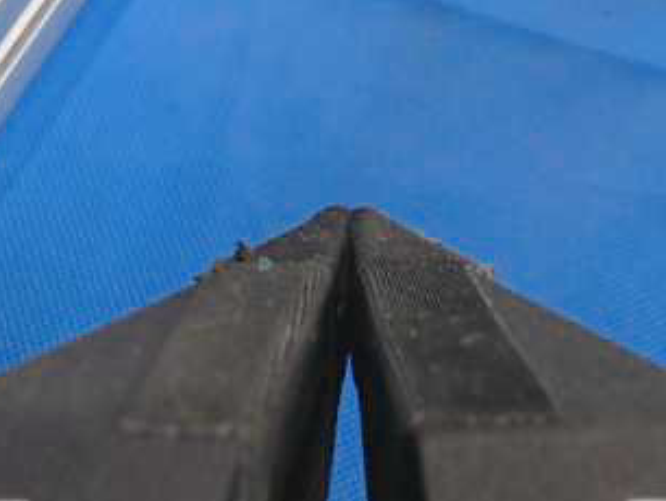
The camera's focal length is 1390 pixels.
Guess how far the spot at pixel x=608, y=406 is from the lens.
about 8.1 cm
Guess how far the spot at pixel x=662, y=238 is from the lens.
about 26.1 cm
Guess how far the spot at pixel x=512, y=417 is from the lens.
about 8.0 cm
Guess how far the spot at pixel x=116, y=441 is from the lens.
about 7.7 cm
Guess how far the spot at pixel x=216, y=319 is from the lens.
about 10.5 cm
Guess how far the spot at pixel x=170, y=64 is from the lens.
about 28.0 cm
